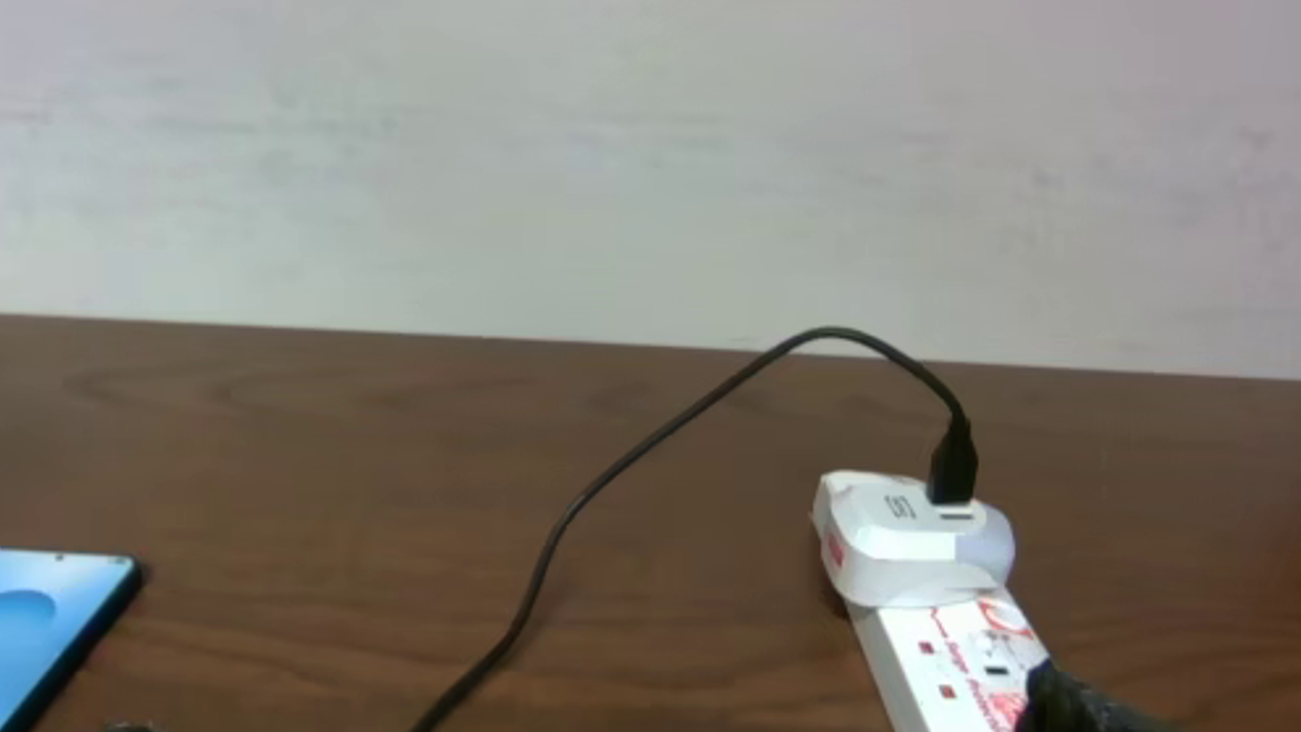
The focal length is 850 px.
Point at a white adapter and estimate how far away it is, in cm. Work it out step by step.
Pixel: (919, 560)
Opposite edges: (883, 694), (1042, 648)
Size in pixels = √((1042 − 883)² + (694 − 648)²) = 166 px
Physical size ≈ 6.2 cm
Depth = focal length × physical size / size in pixels = 850 × 6.2 / 166 = 31.7 cm
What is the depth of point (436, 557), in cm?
38.9
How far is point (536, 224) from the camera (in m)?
0.57
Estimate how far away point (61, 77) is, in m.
0.55
